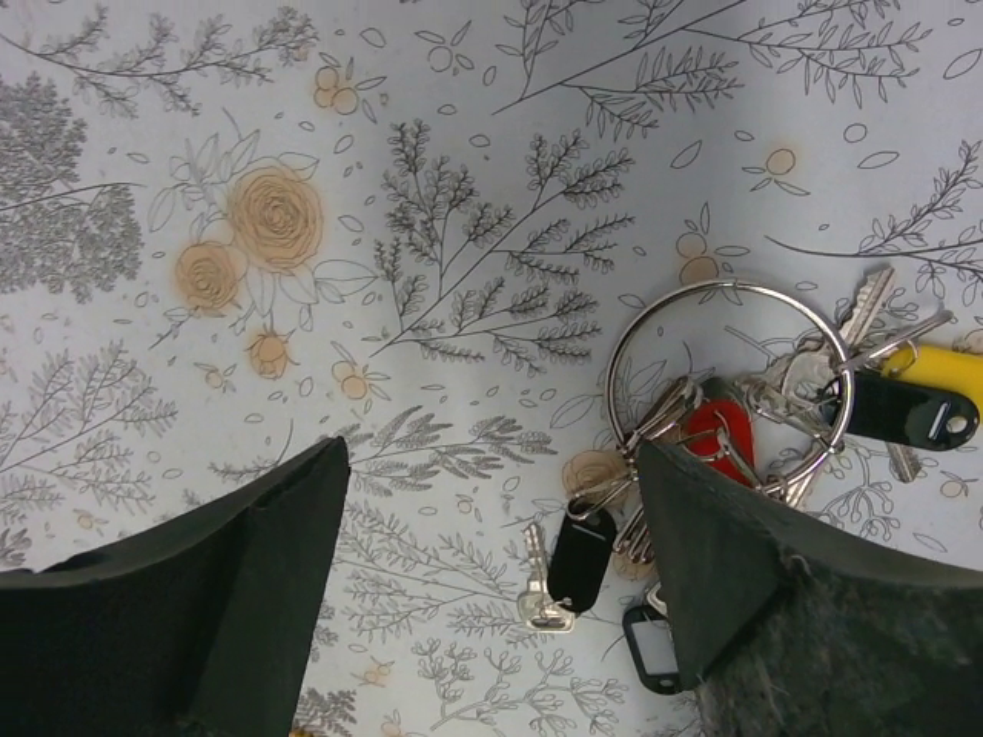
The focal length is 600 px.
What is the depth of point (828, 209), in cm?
19.3
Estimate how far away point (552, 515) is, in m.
0.246
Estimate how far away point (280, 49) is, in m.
0.208
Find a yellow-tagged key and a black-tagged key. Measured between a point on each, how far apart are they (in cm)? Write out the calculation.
Yellow-tagged key: at (943, 369), depth ≈ 19.7 cm
Black-tagged key: at (578, 567), depth ≈ 24.7 cm
Gap in the image plane ≈ 14.0 cm
Depth gap = 24.7 − 19.7 = 5.0 cm
Distance = √(gap in the image plane² + depth gap²) = √(14.0² + 5.0²) = 14.9 cm
